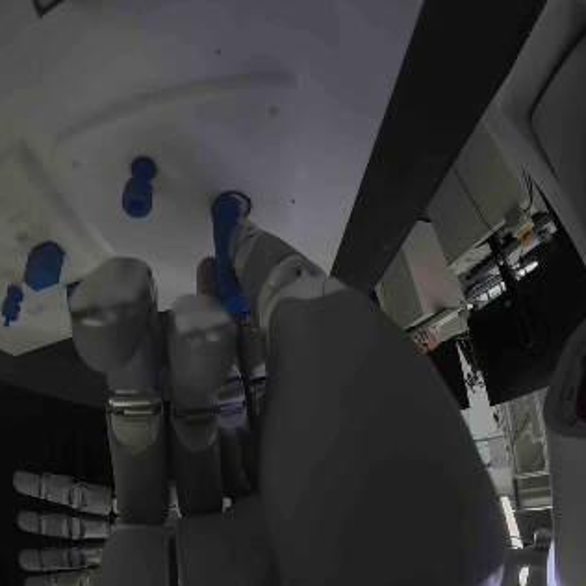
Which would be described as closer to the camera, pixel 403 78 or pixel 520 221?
pixel 403 78

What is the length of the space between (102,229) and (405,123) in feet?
0.591

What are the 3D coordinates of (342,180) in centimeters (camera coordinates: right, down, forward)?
(3.1, -5.8, 15.5)

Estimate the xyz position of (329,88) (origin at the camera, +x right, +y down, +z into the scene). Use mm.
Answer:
(16, -77, 103)

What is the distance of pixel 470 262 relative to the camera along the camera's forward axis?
0.959m

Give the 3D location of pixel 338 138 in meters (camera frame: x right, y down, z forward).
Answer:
(0.024, -0.068, 0.128)

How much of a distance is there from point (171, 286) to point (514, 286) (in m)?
1.127

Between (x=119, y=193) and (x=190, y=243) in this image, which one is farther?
(x=190, y=243)

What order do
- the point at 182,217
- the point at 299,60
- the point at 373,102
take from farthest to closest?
1. the point at 182,217
2. the point at 373,102
3. the point at 299,60

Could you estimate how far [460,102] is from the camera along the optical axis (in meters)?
0.118

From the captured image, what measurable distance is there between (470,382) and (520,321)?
7.680 feet

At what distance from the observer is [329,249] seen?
216 millimetres

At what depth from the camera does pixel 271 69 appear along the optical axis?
90mm

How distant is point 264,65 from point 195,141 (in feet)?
0.130

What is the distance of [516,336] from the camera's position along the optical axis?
30.49 inches

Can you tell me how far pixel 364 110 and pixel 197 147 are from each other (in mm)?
83

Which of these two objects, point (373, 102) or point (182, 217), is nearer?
point (373, 102)

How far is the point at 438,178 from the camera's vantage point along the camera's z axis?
0.172 meters

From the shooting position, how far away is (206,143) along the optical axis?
106mm

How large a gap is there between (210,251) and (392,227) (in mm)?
155

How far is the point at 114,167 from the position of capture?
0.319 ft

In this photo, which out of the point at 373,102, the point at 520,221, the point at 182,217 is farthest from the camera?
the point at 520,221

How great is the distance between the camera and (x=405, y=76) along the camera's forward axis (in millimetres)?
104
